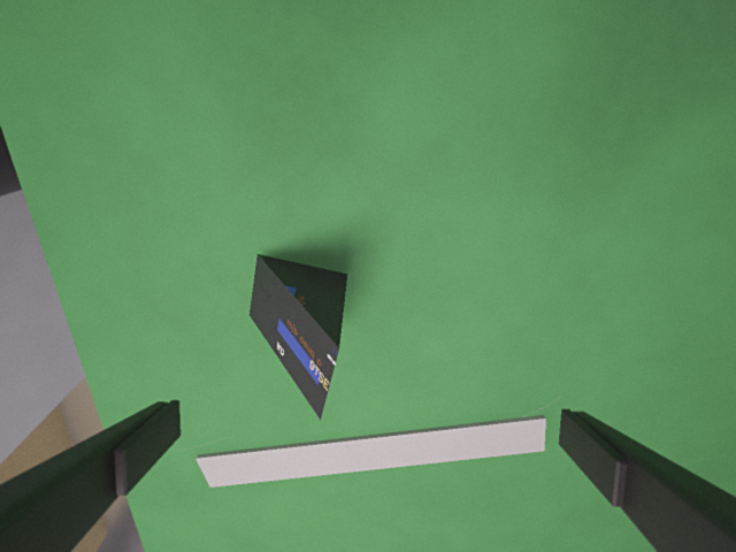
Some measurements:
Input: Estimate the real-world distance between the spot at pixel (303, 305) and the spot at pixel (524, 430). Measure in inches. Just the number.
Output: 7.4
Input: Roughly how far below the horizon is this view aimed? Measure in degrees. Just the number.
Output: 64
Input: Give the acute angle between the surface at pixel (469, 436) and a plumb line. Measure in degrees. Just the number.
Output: 90
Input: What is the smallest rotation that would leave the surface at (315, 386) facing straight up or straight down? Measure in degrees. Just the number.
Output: 54
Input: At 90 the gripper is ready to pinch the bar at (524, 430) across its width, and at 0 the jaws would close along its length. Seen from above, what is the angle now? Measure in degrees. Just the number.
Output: 10
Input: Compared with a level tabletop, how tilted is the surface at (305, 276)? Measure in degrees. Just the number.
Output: 90
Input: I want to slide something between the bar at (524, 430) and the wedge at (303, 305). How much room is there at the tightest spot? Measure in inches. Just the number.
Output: 3.5
